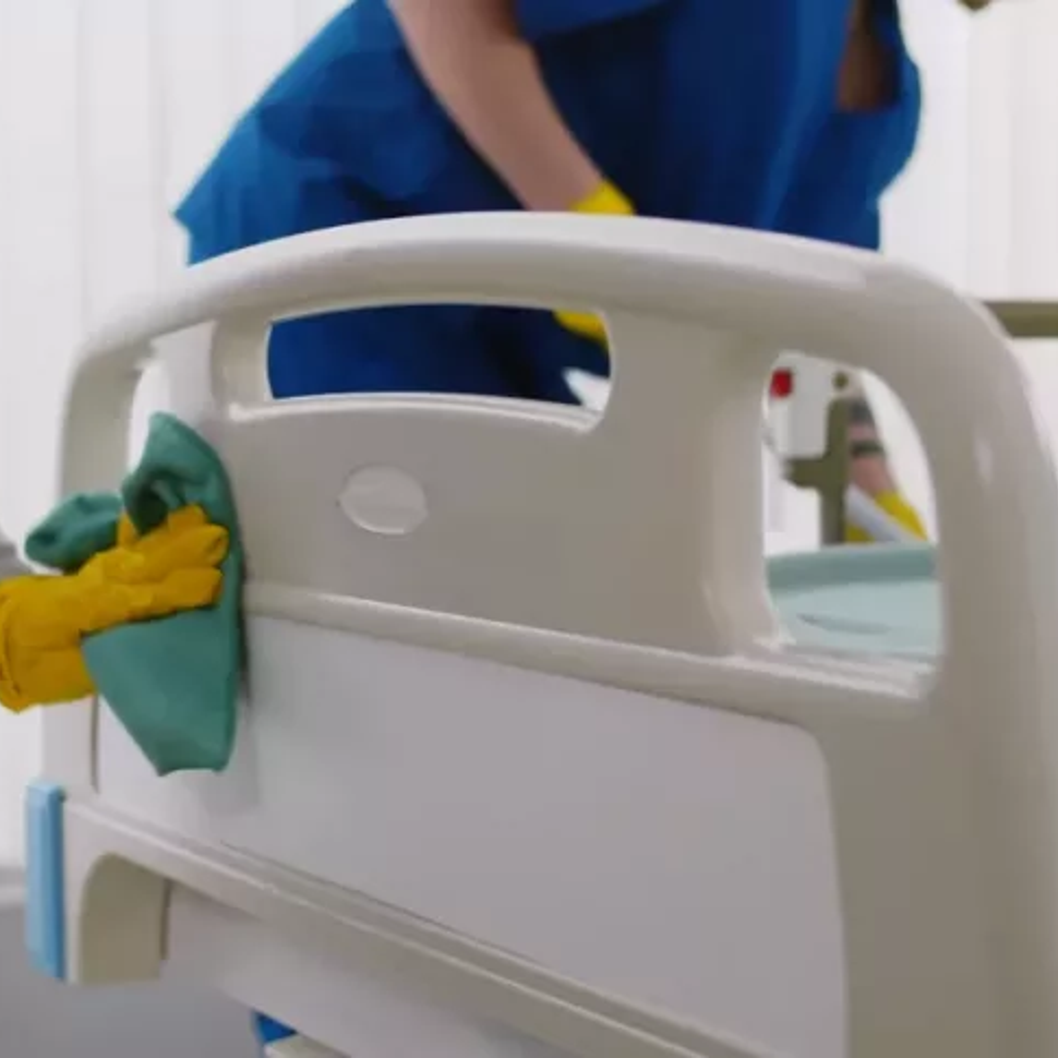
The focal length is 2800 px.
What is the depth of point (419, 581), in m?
1.768
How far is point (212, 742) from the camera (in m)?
1.903
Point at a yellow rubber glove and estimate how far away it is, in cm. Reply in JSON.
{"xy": [88, 605], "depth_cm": 192.5}
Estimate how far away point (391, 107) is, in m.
2.357
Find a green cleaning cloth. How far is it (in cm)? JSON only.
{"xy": [173, 648], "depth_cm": 190.5}
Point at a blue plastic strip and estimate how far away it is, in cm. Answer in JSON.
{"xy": [44, 878], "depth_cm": 217.9}
